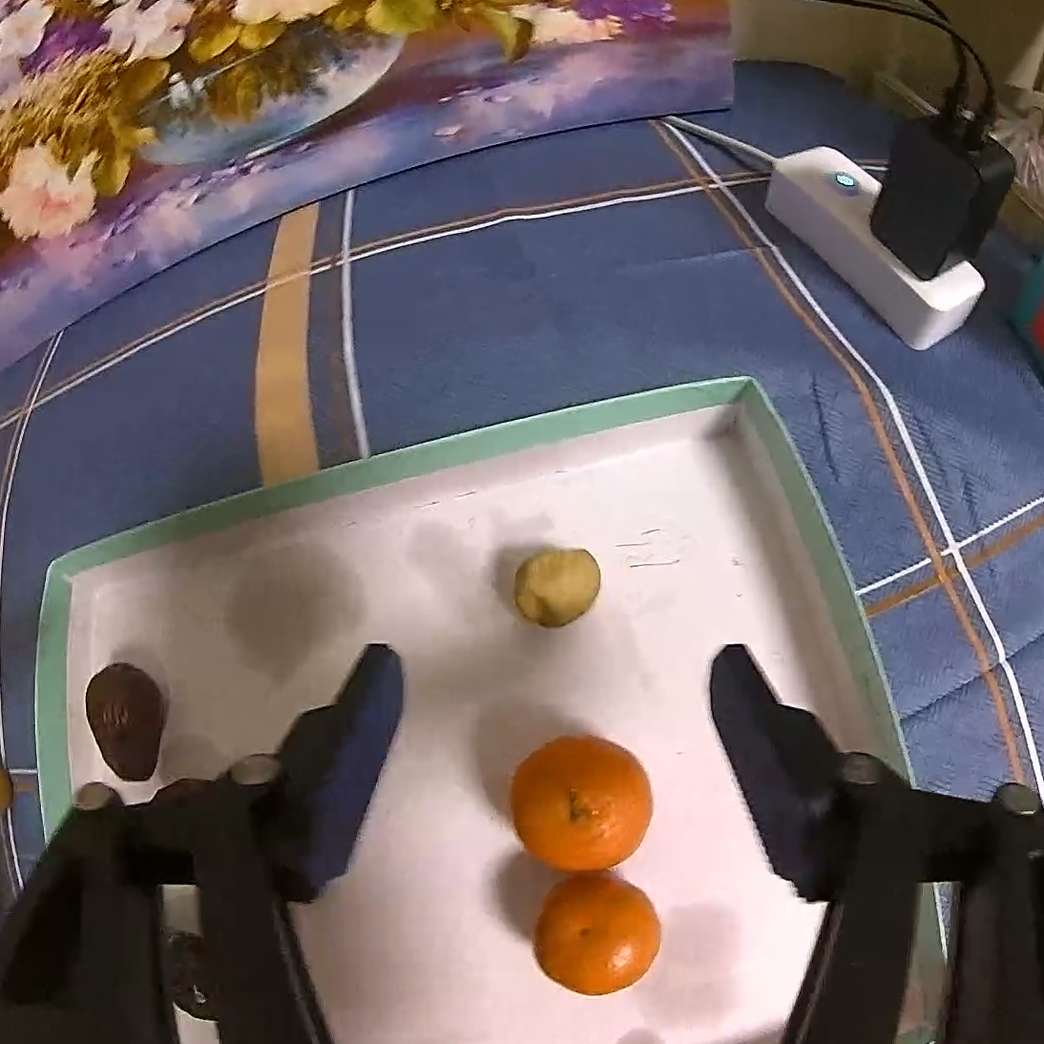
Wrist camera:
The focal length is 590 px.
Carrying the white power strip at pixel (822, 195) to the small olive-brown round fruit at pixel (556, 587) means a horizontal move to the left in the frame.
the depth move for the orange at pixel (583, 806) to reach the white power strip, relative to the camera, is farther
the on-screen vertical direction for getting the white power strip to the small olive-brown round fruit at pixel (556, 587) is down
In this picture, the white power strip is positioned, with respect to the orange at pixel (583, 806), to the right.
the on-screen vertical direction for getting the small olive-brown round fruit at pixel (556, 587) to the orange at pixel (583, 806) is down
